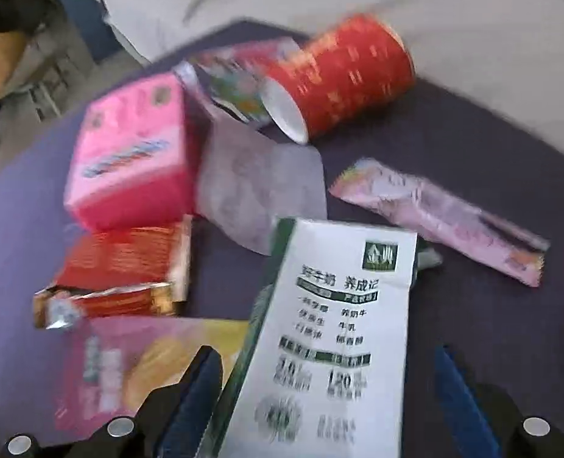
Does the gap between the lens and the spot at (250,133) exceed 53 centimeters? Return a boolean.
False
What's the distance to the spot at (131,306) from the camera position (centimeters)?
16.6 centimeters.
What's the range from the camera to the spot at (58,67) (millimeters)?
1512 millimeters.
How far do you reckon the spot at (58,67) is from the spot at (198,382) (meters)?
1.987 meters.
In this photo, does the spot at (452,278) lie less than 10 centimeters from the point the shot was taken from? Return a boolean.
False
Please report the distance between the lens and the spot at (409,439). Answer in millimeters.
129 millimeters.
